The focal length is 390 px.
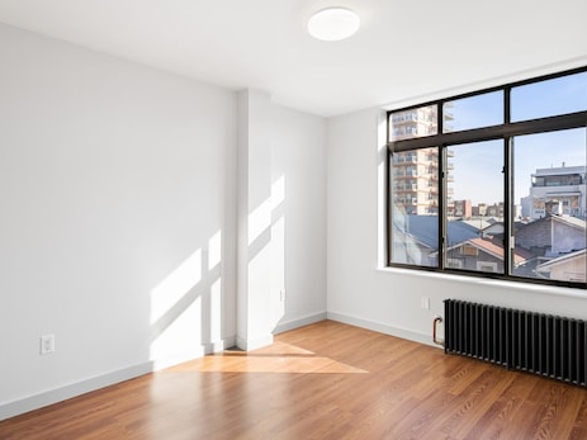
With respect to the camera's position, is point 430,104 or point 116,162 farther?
point 430,104

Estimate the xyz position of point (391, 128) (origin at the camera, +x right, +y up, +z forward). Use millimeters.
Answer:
(1177, 1104, 4786)

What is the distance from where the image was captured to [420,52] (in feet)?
10.3

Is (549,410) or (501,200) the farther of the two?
(501,200)

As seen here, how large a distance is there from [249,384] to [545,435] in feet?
6.75

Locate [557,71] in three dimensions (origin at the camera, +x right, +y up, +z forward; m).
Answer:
(2.27, 1.28, 3.46)

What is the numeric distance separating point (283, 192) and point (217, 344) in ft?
6.16

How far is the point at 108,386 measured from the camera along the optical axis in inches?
121

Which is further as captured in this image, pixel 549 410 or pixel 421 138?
pixel 421 138

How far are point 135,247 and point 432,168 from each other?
10.6 feet

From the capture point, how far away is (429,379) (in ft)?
10.9

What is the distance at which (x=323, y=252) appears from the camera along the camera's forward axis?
517cm

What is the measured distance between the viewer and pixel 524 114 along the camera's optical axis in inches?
146

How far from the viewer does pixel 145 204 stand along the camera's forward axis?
3.32m

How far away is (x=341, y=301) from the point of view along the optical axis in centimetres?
505

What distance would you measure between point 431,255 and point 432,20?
101 inches

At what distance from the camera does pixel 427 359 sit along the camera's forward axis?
3772 mm

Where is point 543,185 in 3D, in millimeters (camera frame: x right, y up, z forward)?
(2242, 306, 3596)

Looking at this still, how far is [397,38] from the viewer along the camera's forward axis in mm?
2880

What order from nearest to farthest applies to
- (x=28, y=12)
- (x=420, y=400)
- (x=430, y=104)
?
(x=28, y=12), (x=420, y=400), (x=430, y=104)

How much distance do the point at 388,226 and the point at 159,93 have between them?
2955 millimetres

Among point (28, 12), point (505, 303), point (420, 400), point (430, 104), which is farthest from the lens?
point (430, 104)

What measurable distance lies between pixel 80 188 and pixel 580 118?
13.4 ft
